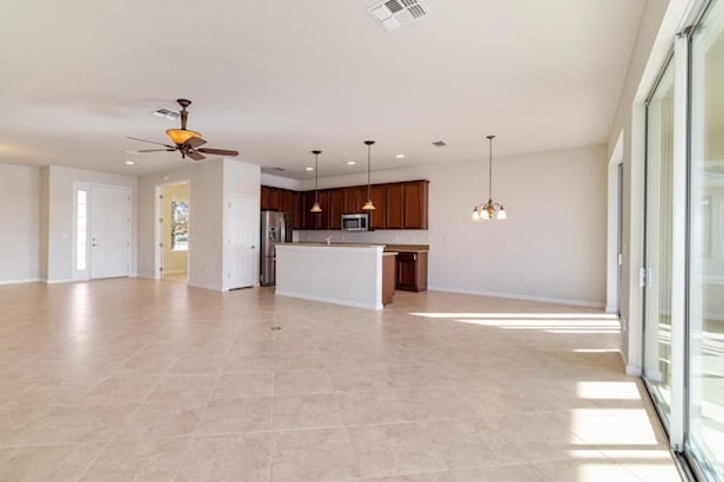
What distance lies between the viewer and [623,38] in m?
3.05

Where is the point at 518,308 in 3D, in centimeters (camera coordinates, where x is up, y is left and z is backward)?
(-109, -250, -626)

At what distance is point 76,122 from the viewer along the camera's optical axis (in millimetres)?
4676

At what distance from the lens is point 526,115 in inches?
192

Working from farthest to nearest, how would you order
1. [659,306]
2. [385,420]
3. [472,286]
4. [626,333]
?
1. [472,286]
2. [626,333]
3. [659,306]
4. [385,420]

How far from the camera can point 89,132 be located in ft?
16.9

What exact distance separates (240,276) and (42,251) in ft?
16.0

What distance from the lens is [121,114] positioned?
4.37m

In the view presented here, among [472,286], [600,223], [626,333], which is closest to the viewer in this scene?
[626,333]

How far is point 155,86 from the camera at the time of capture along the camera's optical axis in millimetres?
3576

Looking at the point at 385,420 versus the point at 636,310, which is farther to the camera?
the point at 636,310

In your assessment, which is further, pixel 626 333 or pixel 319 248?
pixel 319 248

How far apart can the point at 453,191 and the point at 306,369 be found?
5557 mm

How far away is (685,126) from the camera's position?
2.20 m

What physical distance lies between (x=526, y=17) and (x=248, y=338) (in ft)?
12.7

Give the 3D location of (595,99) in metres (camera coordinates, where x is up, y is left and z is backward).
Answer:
(1.58, -2.57, -4.34)

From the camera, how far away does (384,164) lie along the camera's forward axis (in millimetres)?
7949

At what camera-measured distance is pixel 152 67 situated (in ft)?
10.4

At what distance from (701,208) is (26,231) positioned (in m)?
11.0

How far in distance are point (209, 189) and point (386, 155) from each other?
3.73 meters

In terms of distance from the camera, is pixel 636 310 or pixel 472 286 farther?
pixel 472 286

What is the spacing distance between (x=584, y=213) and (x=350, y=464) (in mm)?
6208

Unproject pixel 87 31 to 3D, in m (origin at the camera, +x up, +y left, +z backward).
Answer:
(1.58, 2.07, -2.59)
